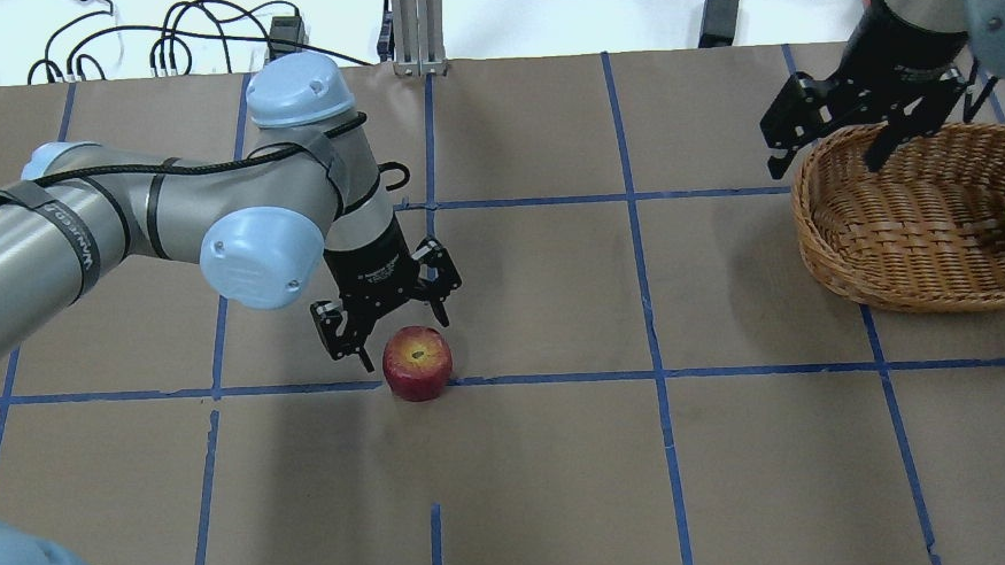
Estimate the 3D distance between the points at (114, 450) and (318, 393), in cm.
22.9
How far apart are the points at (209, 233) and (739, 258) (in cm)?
63.8
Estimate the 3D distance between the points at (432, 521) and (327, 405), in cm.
17.3
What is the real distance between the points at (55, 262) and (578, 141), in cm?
70.9
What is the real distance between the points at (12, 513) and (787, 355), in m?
0.849
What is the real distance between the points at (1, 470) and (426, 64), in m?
0.712
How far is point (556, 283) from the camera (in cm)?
92.9
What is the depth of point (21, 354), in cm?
93.4
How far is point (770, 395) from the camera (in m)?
0.861
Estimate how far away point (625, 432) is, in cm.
84.9
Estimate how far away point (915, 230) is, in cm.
90.8
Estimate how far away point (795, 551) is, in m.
0.792
